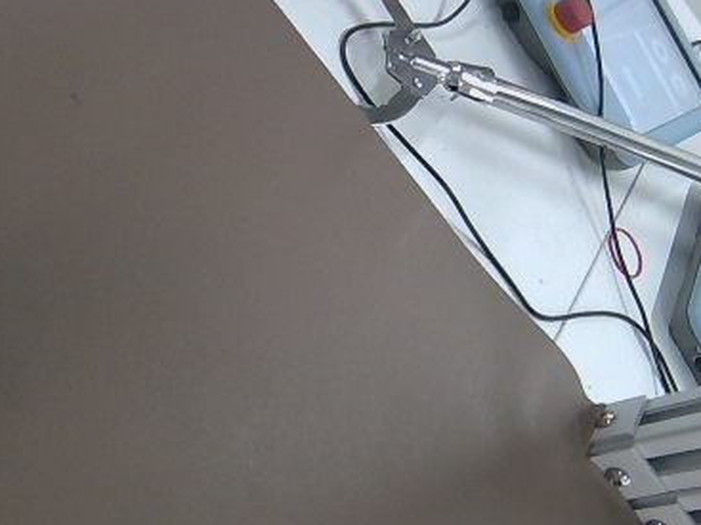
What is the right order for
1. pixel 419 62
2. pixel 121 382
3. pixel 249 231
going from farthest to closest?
pixel 419 62 > pixel 249 231 > pixel 121 382

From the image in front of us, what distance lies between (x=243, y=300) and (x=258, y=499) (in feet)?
0.223

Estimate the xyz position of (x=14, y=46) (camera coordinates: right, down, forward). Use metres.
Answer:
(-0.108, -0.070, 0.281)

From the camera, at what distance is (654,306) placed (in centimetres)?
70.3

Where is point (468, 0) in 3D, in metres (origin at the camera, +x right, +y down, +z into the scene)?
(0.086, -0.193, 0.675)

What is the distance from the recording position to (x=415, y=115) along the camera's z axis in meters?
0.585

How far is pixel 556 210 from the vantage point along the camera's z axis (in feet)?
2.160

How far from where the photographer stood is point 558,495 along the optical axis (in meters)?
0.380

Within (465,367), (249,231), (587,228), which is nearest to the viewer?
(249,231)

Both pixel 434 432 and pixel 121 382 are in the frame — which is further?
pixel 434 432

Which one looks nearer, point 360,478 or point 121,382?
point 121,382

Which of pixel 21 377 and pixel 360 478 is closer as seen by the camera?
pixel 21 377

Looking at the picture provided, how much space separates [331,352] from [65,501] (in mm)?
117

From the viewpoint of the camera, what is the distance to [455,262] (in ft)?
1.284

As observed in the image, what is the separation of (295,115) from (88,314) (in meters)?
0.132

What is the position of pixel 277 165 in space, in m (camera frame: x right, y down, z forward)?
(-0.028, -0.037, 0.341)

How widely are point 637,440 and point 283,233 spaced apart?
0.174 m

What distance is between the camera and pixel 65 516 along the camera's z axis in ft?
0.780

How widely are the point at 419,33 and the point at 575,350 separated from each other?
0.235 metres

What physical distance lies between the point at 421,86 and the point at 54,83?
1.035 feet

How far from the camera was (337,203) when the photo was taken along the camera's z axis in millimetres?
356

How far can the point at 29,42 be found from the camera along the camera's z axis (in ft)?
0.936

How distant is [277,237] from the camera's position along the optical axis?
1.076 ft
